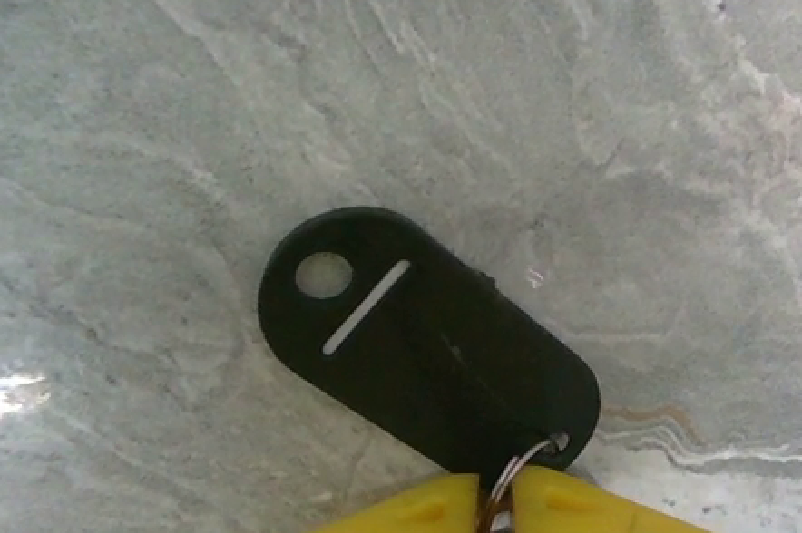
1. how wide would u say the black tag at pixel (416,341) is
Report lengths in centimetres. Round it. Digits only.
2
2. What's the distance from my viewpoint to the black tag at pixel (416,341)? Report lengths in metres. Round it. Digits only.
0.09
